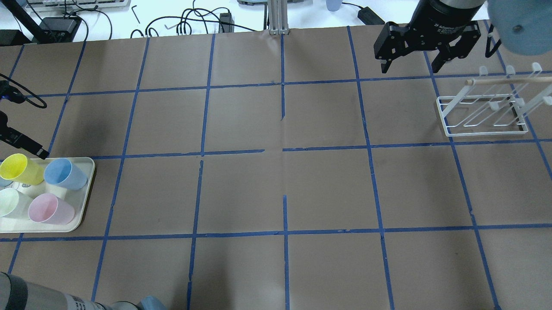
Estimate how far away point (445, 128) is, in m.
0.874
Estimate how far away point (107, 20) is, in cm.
127.0
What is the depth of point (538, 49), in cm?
27.0
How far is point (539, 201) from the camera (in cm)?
78.4
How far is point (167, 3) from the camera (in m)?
1.291
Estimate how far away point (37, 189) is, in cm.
87.4
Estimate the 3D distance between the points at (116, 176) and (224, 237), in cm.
37.3
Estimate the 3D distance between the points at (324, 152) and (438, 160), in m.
0.317
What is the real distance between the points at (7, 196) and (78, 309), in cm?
61.4
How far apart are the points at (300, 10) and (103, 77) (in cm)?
78.5
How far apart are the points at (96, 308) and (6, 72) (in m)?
1.088
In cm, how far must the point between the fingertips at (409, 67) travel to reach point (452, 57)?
7.1
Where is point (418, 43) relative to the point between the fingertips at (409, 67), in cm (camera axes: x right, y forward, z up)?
-2.4, -8.7, 1.2
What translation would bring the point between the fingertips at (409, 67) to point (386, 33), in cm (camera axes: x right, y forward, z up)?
-7.2, -8.5, 2.8
